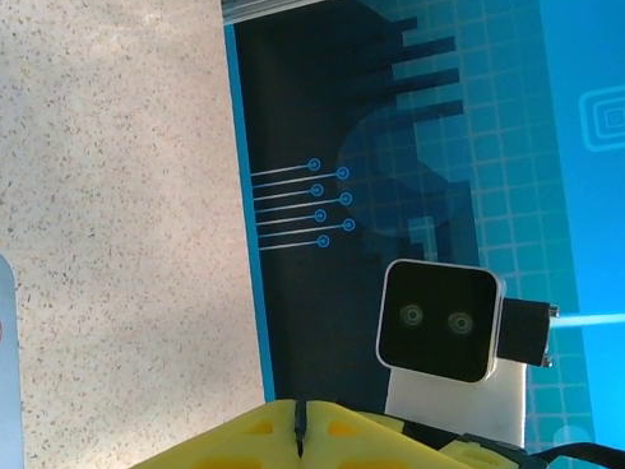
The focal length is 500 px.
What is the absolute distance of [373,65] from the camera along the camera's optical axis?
70.5 cm

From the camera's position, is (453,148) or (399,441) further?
(453,148)

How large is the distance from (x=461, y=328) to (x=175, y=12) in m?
0.51

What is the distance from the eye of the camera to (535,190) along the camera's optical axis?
0.65m

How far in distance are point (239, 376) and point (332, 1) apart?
0.53 metres

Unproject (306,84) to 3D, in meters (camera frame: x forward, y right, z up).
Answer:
(0.728, -0.009, 0.218)

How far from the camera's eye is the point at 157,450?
0.41 metres

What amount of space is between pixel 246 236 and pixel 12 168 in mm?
416

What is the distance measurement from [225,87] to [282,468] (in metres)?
0.65

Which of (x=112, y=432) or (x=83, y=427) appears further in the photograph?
(x=112, y=432)

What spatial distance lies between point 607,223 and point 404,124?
0.28 m

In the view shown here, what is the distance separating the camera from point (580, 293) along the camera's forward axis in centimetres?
63.2

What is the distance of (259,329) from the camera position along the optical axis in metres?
0.70

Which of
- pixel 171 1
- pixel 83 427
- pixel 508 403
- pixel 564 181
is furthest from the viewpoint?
pixel 564 181

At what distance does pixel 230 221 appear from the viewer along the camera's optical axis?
622 millimetres

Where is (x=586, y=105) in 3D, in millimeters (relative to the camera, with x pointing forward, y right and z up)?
(636, 344, 163)

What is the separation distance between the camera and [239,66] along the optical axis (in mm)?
755

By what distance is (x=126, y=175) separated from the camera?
416mm

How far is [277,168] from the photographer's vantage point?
736 mm

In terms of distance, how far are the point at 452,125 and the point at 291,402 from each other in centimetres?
64.3

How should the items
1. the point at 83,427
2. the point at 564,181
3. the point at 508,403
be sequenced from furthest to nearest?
the point at 564,181 > the point at 83,427 > the point at 508,403

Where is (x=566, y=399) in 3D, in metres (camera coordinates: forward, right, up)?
(0.634, 0.324, -0.210)

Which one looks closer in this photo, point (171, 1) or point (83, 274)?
point (83, 274)
